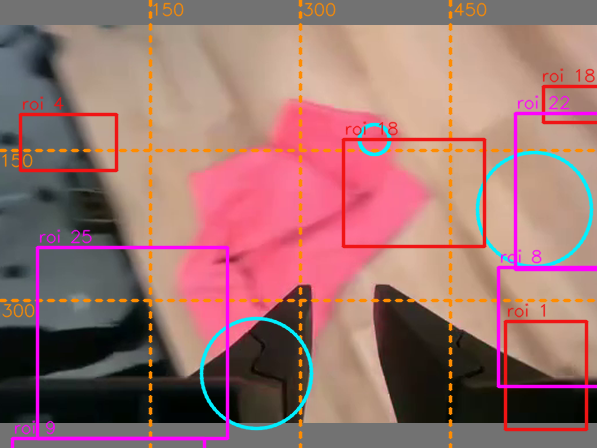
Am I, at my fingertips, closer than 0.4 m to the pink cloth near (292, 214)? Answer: Yes.
